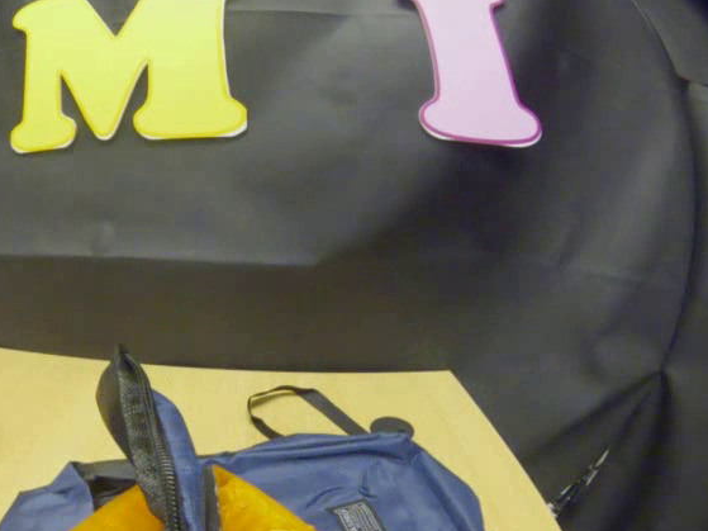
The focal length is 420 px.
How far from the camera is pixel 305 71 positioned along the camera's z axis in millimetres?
457

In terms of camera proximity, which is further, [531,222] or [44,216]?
[531,222]

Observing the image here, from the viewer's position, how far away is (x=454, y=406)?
560mm

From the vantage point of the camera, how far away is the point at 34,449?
29.1 cm

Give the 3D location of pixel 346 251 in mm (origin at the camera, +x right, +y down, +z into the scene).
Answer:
(-9, -20, 517)

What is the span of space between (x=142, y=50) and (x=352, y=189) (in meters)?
0.347

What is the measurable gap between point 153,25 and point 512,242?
589 mm

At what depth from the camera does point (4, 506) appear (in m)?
0.200

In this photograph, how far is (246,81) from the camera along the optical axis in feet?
1.473

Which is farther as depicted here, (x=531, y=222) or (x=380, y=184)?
(x=531, y=222)

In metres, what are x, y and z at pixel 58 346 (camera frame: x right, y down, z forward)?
(-0.444, 0.142, 0.486)

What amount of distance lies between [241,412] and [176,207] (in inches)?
12.15

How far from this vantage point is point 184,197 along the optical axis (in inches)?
18.36

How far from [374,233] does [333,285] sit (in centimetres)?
9.4

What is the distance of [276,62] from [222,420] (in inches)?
20.13

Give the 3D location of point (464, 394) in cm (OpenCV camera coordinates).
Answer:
(18.9, 21.7, 59.6)

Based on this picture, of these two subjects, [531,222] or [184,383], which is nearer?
[184,383]

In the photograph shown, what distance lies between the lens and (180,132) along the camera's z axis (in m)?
0.449

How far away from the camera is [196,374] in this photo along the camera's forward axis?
0.528 meters

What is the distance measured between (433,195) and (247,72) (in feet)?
0.946

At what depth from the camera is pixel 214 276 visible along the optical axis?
0.495 metres
